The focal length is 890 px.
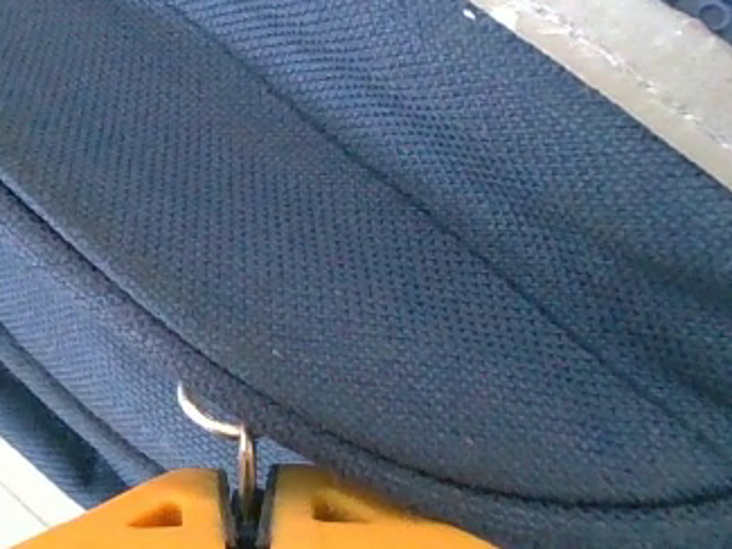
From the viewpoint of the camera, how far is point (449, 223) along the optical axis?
0.323ft

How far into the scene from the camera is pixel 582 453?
0.290ft

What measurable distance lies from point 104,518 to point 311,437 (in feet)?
0.07

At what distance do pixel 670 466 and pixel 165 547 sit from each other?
4.7 cm

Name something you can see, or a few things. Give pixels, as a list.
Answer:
- small metal zip-pull ring [246, 462]

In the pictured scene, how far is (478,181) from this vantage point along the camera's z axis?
0.10 metres

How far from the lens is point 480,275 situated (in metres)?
0.10

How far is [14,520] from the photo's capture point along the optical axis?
0.32 meters

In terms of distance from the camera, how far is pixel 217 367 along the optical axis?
87 mm

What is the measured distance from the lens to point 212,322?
89mm

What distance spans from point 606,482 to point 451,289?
0.077 feet

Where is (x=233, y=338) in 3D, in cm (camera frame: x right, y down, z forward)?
(-1.3, 0.6, 8.8)

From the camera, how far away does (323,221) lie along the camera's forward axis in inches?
3.81

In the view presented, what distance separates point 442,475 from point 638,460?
0.02m

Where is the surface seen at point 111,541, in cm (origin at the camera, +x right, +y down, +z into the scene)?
(-2.2, 2.2, 7.5)
